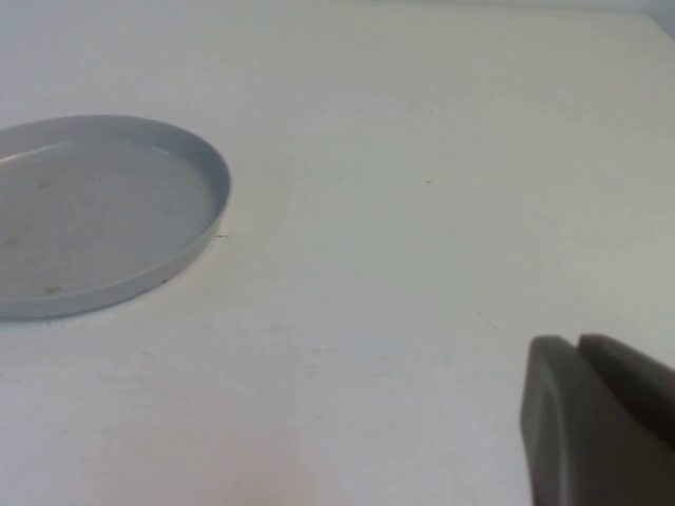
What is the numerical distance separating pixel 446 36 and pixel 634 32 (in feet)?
0.639

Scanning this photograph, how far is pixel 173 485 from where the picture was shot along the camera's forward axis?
0.248m

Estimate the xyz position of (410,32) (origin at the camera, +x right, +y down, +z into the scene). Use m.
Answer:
(0.073, -0.228, 0.625)

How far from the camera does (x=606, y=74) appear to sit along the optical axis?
1.847ft

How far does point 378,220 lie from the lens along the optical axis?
38.5cm

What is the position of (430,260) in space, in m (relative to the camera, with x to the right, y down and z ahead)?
(0.053, -0.003, 0.357)

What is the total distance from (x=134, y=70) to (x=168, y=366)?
1.090 ft

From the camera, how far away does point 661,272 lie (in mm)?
357

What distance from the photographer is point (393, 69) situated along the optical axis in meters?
0.557

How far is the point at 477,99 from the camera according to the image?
51.5 cm

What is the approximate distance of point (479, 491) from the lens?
250mm

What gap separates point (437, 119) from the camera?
48.7 centimetres

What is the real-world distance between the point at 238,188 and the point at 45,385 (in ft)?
0.568

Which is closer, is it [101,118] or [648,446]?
[648,446]

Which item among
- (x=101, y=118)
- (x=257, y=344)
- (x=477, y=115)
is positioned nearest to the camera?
(x=257, y=344)

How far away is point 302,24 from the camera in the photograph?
0.629 meters

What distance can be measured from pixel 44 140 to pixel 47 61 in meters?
0.155

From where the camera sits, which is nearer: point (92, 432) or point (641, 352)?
point (92, 432)

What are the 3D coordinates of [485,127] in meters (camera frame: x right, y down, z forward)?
(0.112, -0.105, 0.481)

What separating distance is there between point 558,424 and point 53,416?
0.232m

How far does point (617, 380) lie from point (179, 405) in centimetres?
21.4

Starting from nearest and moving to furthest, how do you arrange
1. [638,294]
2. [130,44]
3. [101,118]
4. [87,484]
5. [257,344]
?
1. [87,484]
2. [257,344]
3. [638,294]
4. [101,118]
5. [130,44]

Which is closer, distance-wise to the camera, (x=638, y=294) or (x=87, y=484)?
(x=87, y=484)
